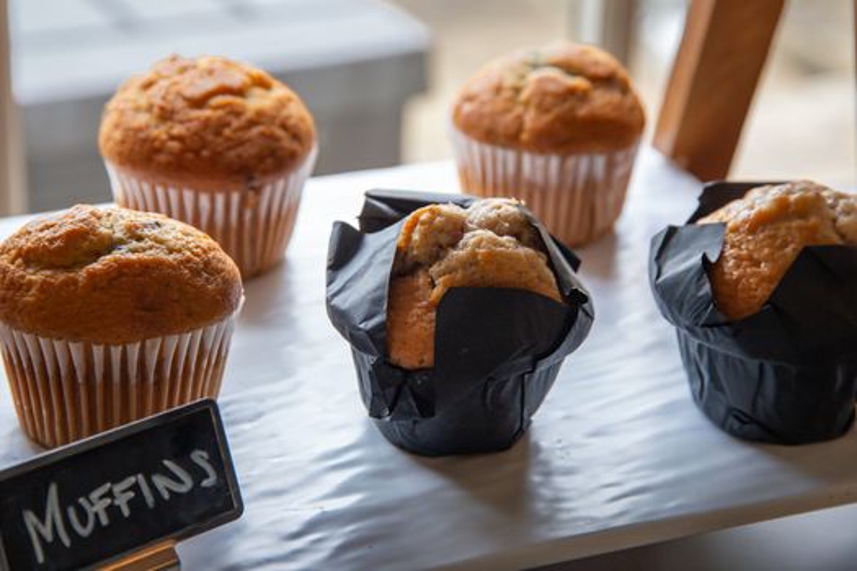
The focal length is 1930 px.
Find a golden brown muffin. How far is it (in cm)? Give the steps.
Position in the image: (206, 124)
Edges: (102, 121), (314, 129)
Apparent size = sqrt((314 - 102)^2 + (129 - 121)^2) = 212 px
Real size: about 7.9 cm
Depth = focal length * real size / apparent size = 1930 * 7.9 / 212 = 71.9 cm
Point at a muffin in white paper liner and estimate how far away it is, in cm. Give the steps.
Position in the image: (226, 212)
Edges: (113, 193), (293, 224)
Apparent size = sqrt((293 - 113)^2 + (224 - 193)^2) = 183 px
Real size: about 6.9 cm
Depth = focal length * real size / apparent size = 1930 * 6.9 / 183 = 72.8 cm
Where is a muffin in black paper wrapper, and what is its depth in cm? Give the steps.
Position in the image: (467, 338)
Edges: (330, 250), (539, 403)
Apparent size = sqrt((539 - 330)^2 + (403 - 250)^2) = 259 px
Real size: about 8.3 cm
Depth = focal length * real size / apparent size = 1930 * 8.3 / 259 = 61.8 cm
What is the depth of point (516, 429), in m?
0.646
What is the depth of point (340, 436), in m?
0.652
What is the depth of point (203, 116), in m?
0.714
